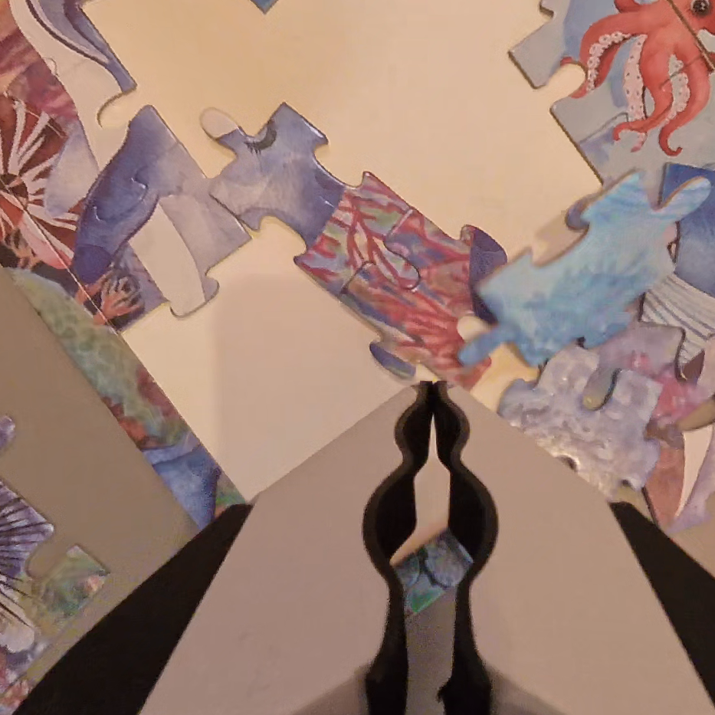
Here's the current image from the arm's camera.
[request] Let me know whether the surface at (23, 495) is farther from the camera than 30 cm. Reply YES or NO.
[reply] NO
[request] How far back from the lens is the surface at (188, 590), in cm?
[reply] approximately 7.9 cm
[request] Is the surface at (204, 603) located more distant from the camera compared to the surface at (610, 41)? Reply YES or NO.
[reply] NO
[request] How far away does the surface at (621, 550) sit from the point where this was shot, in cm?
[reply] approximately 8.0 cm
